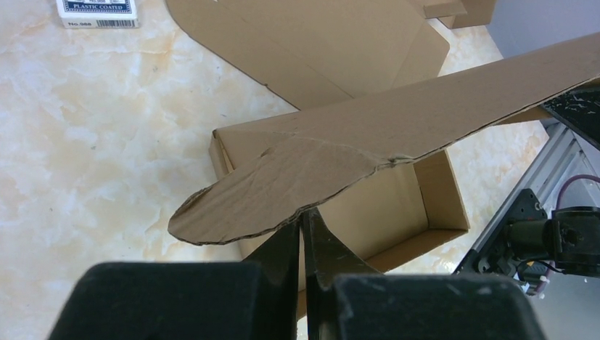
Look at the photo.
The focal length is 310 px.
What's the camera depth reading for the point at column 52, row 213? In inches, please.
10.9 inches
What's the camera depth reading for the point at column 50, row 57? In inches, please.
11.6 inches
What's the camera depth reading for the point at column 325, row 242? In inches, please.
3.8 inches
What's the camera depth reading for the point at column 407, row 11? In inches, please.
19.1 inches
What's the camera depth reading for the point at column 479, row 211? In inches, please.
19.5 inches
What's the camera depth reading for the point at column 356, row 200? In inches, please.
15.1 inches
